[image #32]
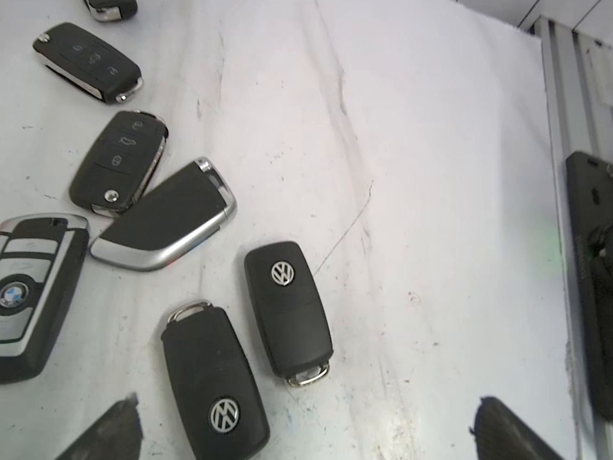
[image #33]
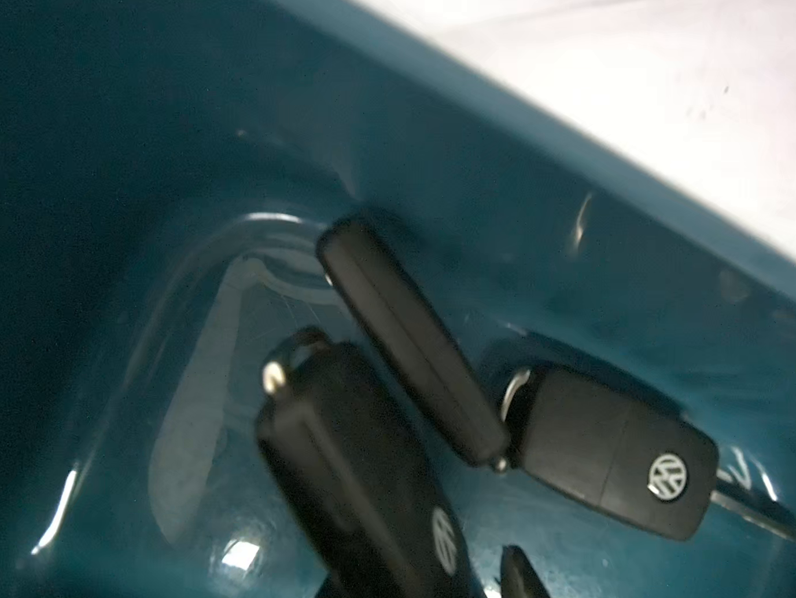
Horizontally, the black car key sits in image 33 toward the right.
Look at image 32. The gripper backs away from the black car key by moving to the right.
